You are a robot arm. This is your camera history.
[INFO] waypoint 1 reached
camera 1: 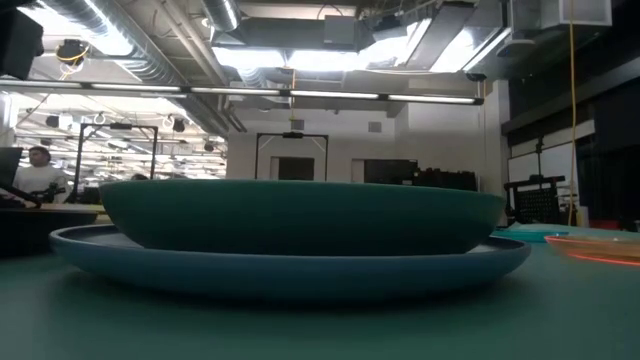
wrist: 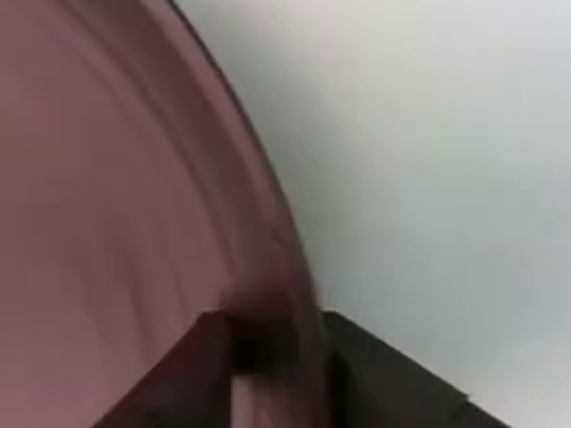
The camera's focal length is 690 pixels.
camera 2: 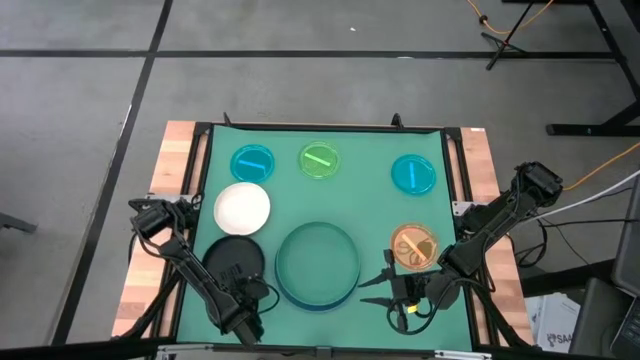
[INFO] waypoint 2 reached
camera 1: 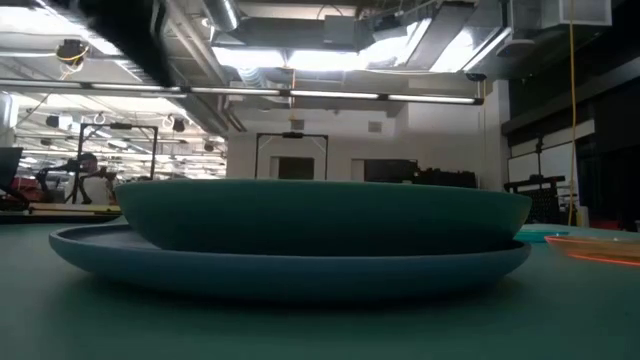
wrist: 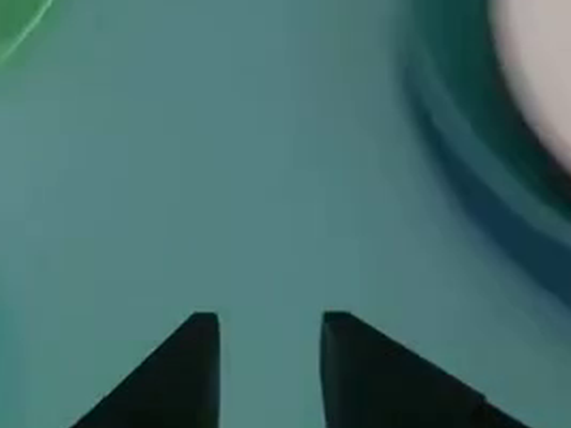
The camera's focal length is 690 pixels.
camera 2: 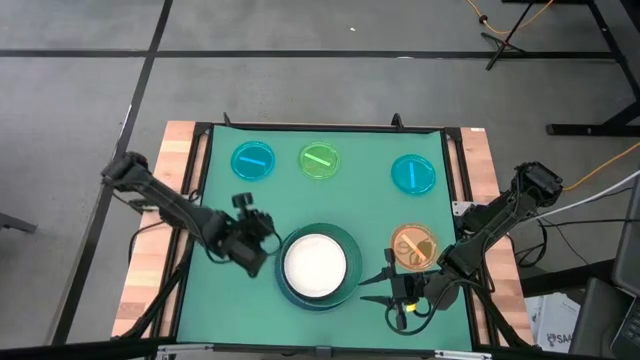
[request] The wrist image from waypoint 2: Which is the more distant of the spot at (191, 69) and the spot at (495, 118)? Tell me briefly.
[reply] The spot at (191, 69).
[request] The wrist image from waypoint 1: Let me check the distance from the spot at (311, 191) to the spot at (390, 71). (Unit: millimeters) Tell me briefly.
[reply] They're about 23 mm apart.
